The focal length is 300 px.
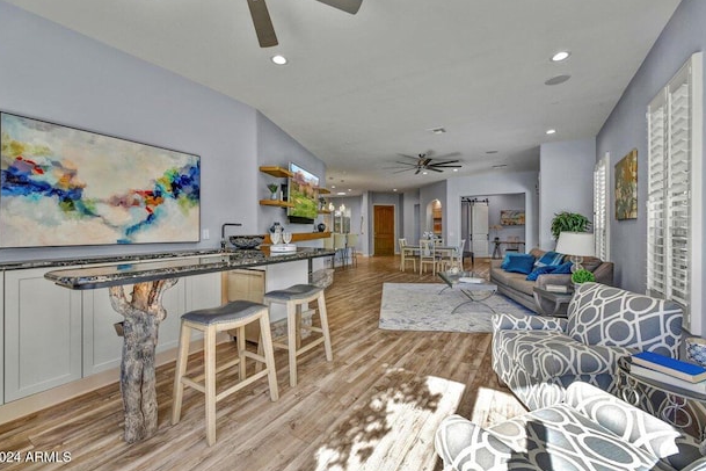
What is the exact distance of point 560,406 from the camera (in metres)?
1.26

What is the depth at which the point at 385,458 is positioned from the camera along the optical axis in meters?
1.58

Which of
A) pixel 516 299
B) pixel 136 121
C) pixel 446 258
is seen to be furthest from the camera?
pixel 446 258

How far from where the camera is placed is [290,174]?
14.9 ft

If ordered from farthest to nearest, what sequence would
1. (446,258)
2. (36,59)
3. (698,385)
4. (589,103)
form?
(446,258)
(589,103)
(36,59)
(698,385)

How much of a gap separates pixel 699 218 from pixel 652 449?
4.98 feet

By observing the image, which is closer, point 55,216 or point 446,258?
point 55,216

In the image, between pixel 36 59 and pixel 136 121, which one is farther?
pixel 136 121

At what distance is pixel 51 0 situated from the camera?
208 centimetres

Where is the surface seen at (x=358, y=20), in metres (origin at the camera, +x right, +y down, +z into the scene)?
(0.05, -1.61, 2.23)

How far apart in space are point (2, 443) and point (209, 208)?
2274mm

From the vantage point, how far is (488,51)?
8.63 ft

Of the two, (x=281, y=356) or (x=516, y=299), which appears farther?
(x=516, y=299)

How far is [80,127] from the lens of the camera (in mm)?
2439

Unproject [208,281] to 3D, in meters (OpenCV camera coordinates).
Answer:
(-1.41, 0.45, 2.98)

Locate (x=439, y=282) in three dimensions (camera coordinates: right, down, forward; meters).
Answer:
(1.90, 1.02, 6.53)

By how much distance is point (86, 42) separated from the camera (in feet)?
8.07

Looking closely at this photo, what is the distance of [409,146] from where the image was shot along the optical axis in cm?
582

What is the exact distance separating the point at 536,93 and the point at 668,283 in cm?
242

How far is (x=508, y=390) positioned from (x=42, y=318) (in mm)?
3273

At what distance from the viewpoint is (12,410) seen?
1.96 meters

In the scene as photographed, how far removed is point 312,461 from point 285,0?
9.22ft

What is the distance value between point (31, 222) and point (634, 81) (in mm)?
5472
